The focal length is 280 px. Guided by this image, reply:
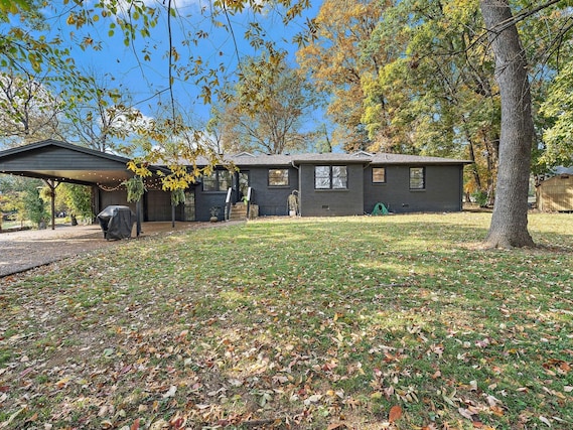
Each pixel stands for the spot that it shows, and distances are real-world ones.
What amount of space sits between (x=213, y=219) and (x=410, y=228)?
990 cm

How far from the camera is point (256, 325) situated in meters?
3.20

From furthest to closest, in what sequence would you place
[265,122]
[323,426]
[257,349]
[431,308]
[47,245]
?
[265,122] → [47,245] → [431,308] → [257,349] → [323,426]

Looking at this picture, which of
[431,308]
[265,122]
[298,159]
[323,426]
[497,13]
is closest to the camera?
[323,426]

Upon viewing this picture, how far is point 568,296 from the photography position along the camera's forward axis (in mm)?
3637

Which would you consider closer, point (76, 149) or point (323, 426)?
point (323, 426)

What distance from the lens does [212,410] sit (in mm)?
2009

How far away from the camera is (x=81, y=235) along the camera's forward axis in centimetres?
1209

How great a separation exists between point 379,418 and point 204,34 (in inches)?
178

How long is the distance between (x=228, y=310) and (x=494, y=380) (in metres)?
2.76

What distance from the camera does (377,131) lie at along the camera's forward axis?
2261 centimetres

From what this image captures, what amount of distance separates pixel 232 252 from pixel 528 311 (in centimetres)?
544

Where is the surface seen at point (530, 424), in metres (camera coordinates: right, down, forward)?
(1.54, 1.33, 1.81)

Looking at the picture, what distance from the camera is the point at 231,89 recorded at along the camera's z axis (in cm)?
428

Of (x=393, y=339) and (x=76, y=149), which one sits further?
(x=76, y=149)

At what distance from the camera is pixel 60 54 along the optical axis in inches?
159

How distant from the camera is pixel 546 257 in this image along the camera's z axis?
5297 mm

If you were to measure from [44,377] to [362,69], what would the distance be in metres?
26.3

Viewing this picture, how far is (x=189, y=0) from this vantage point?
331 cm

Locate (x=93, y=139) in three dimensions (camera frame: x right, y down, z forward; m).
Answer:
(-15.35, -5.99, 22.04)

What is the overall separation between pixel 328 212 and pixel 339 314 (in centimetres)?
1272

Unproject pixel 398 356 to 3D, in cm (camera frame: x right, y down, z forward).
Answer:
(99, 126, 252)

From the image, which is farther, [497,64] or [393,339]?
[497,64]
